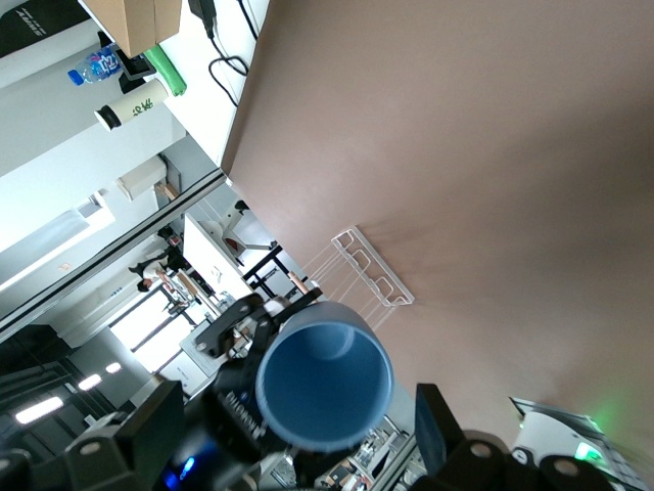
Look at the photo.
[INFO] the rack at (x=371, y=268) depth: 97 centimetres
